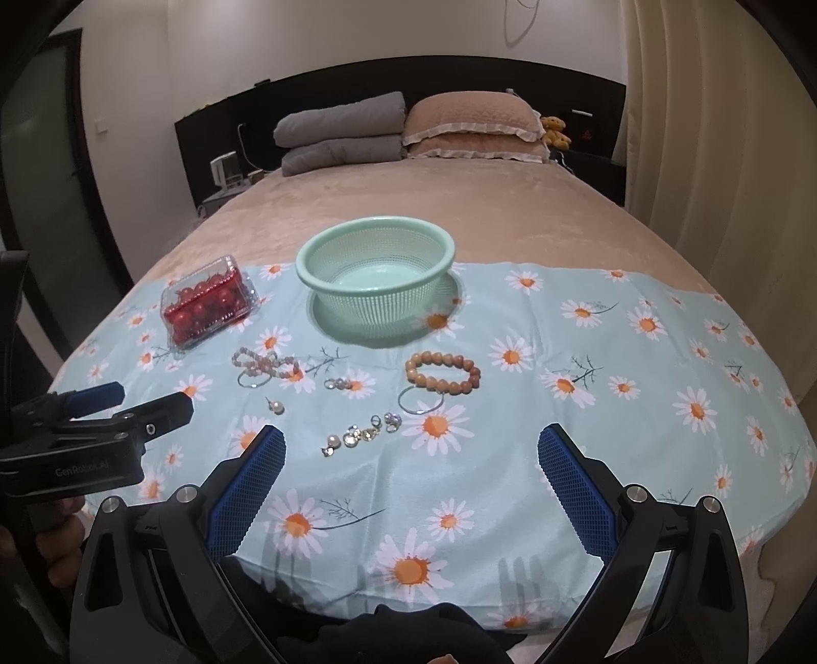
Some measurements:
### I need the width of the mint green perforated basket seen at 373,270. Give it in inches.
7.1 in

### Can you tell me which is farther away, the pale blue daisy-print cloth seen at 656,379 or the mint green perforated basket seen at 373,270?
The mint green perforated basket

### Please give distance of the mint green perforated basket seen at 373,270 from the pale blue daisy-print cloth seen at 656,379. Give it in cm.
43.9 cm

